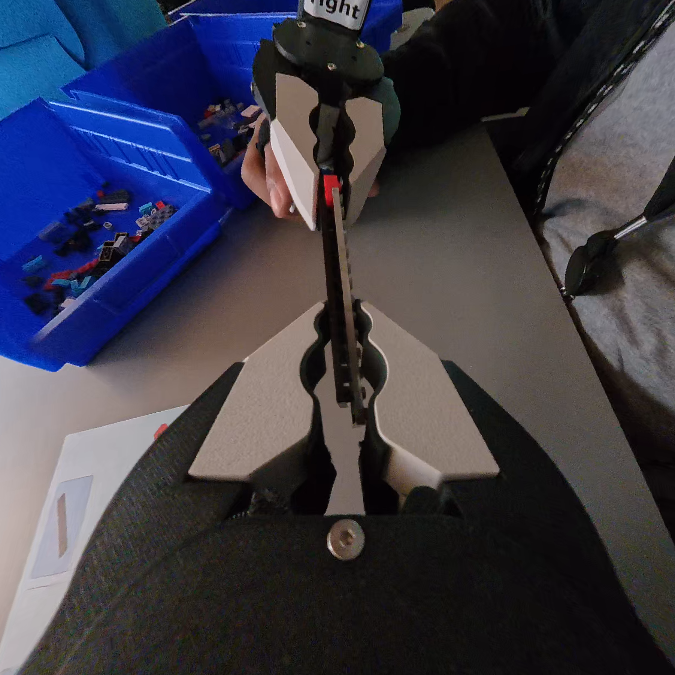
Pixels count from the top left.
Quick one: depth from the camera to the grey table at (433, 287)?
~9.5 inches
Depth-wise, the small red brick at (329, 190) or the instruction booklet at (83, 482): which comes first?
The small red brick
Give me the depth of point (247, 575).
~1.8 inches
